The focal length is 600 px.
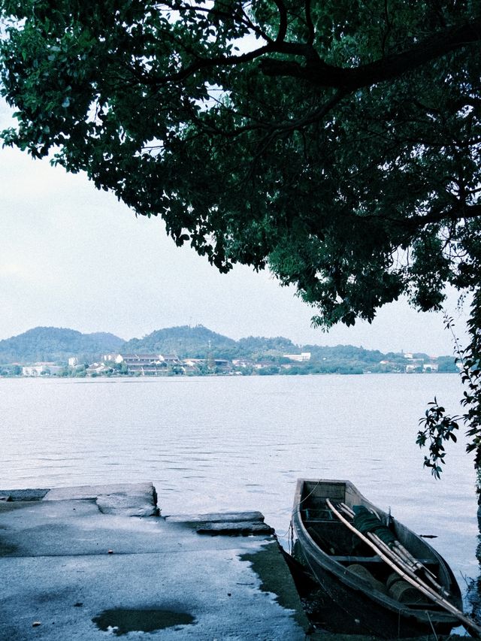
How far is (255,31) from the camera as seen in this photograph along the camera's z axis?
229 inches

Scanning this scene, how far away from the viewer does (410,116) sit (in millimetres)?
8305

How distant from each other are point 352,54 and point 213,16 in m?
3.28

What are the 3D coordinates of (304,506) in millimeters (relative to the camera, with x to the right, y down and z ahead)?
(1206, 3539, 11312)

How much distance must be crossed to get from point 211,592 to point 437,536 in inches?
394

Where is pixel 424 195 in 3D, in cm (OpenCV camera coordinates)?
(285, -194, 924)

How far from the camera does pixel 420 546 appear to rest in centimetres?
792

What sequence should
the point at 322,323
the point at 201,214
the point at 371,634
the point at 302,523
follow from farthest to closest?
the point at 322,323 > the point at 302,523 > the point at 201,214 > the point at 371,634

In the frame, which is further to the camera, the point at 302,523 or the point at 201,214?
the point at 302,523

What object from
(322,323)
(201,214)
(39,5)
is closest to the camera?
(39,5)

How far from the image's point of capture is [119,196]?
7035 mm

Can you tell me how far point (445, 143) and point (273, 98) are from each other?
2.30 metres

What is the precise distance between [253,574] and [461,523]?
36.2ft

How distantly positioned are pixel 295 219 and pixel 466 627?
4963 mm

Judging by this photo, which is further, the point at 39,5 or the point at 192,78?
the point at 192,78

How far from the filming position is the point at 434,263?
11188 millimetres

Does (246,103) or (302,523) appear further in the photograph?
(302,523)

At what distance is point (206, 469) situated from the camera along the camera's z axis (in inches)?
906

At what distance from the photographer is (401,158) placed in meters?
8.88

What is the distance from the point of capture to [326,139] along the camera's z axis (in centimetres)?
784

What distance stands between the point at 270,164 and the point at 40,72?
2911 millimetres

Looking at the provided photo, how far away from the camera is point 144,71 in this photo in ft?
20.5

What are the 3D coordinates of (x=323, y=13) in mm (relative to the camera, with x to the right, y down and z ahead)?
(866, -3198, 6215)
